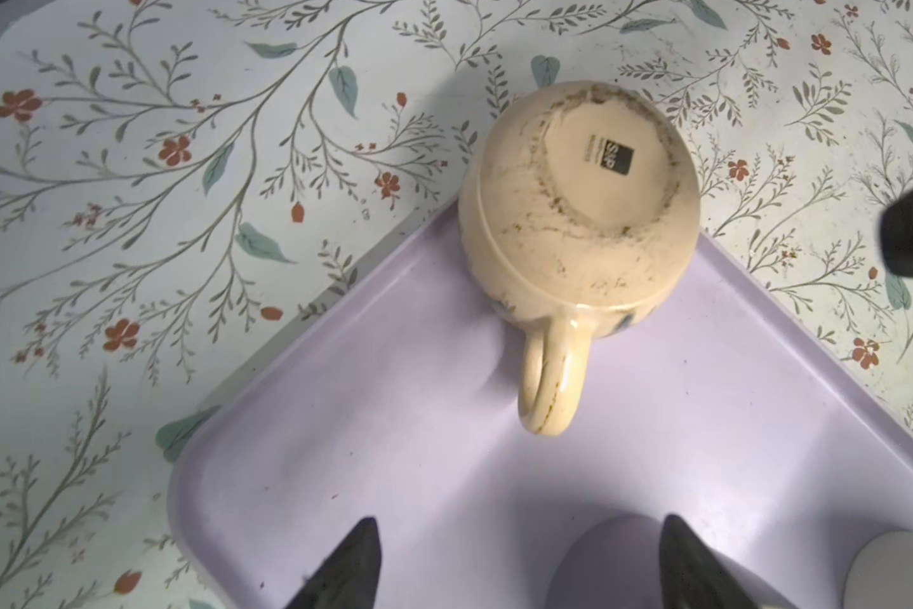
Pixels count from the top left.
Sideways move to line up with the lilac tray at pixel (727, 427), please. About 113 mm right.
For alignment with the mug at pixel (579, 197), what lateral step should the arm take? Best guess: 22 mm right.
how far in front of the tool tip is the lilac tray, along the approach 111 mm or so.
Determine if the end effector, advanced 30 mm along its pointing direction, would still be short of the mug at pixel (579, 197). Yes or no? yes
